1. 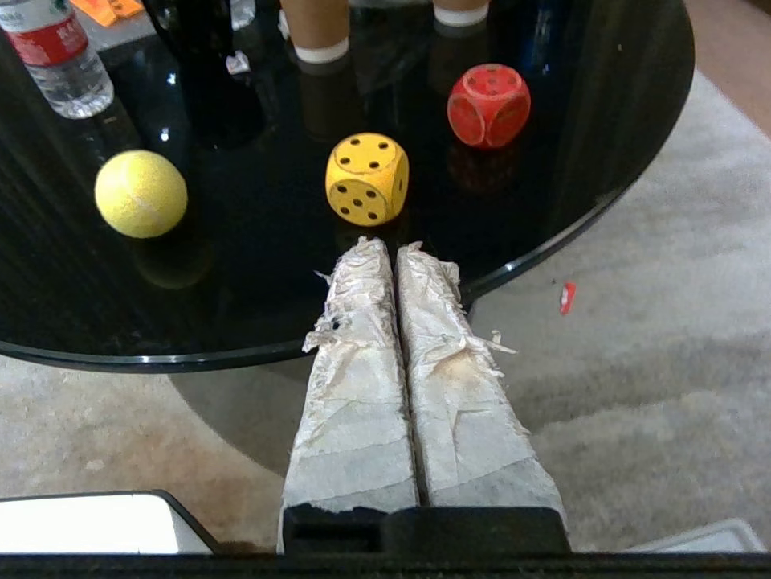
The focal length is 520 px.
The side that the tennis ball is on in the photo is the left.
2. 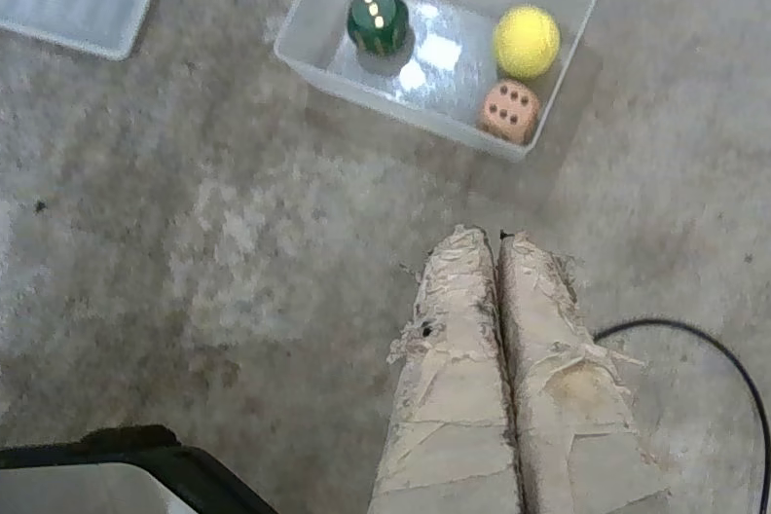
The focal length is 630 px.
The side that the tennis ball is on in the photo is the right.
